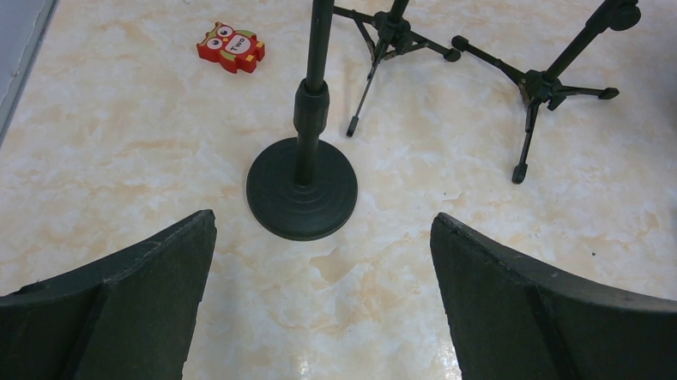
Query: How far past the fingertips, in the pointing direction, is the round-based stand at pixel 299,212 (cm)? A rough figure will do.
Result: around 12 cm
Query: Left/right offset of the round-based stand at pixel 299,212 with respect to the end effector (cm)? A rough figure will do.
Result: left by 2 cm
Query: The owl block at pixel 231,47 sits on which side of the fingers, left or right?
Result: left
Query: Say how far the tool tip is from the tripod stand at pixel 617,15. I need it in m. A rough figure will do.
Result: around 0.35 m
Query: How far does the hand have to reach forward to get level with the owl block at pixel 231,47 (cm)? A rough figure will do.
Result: around 31 cm
